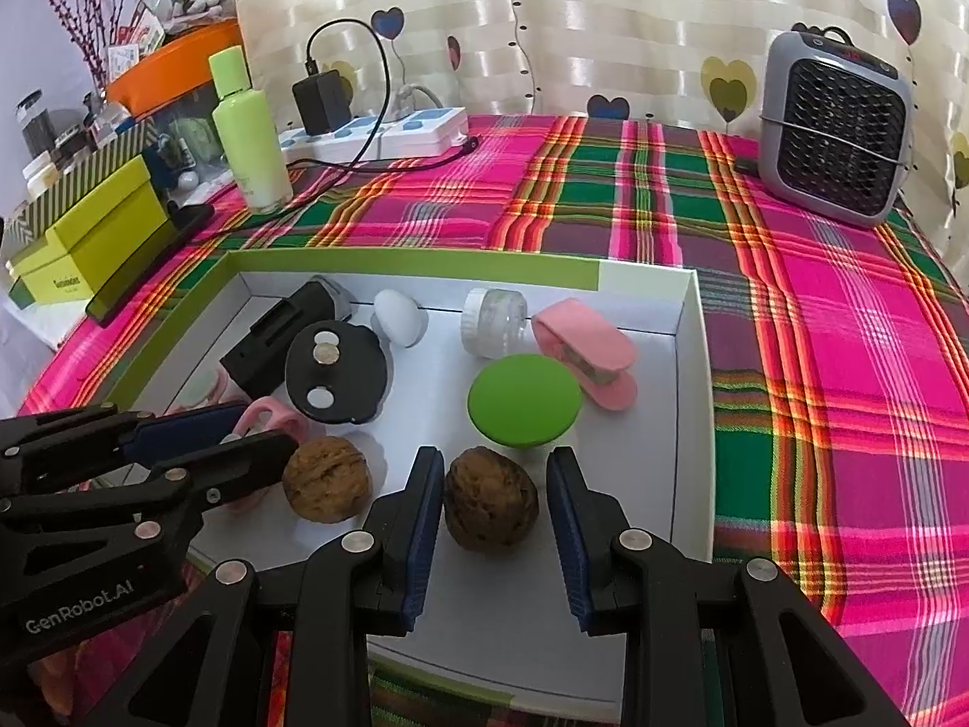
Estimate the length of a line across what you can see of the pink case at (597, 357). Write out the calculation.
Actual size: about 4.6 cm
Endpoints: (545, 309), (637, 393)
Apparent size = sqrt((637 - 545)^2 + (393 - 309)^2) = 125 px
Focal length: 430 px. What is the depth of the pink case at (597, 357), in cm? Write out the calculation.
Depth = focal length * actual size / apparent size = 430 * 4.6 / 125 = 15.8 cm
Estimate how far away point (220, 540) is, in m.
0.130
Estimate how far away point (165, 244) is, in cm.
30.1
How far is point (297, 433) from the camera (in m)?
0.149
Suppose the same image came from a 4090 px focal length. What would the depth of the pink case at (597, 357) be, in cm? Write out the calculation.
Depth = focal length * actual size / apparent size = 4090 * 4.6 / 125 = 150.5 cm
